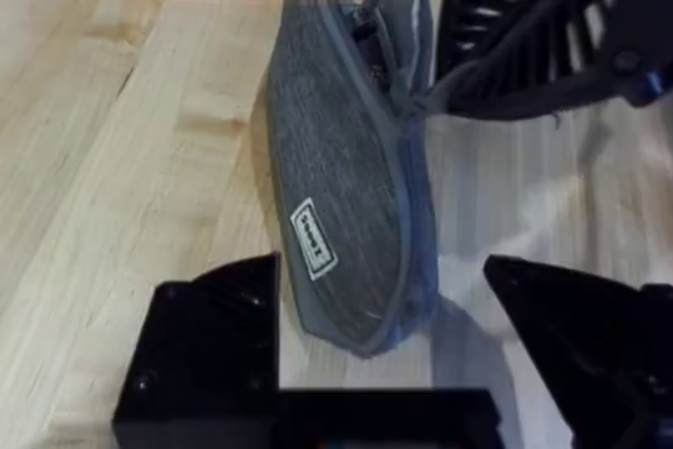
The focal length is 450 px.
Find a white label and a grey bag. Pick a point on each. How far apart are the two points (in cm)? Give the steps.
White label: at (317, 251), depth ≈ 23.3 cm
Grey bag: at (350, 60), depth ≈ 21.2 cm
Difference in the image plane ≈ 9.1 cm
Depth difference = 23.3 - 21.2 = 2.1 cm
Straight-line distance = √(difference in the image plane² + depth difference²) = √(9.1² + 2.1²) = 9.3 cm
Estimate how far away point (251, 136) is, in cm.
30.4
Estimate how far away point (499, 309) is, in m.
0.266
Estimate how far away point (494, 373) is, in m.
0.249
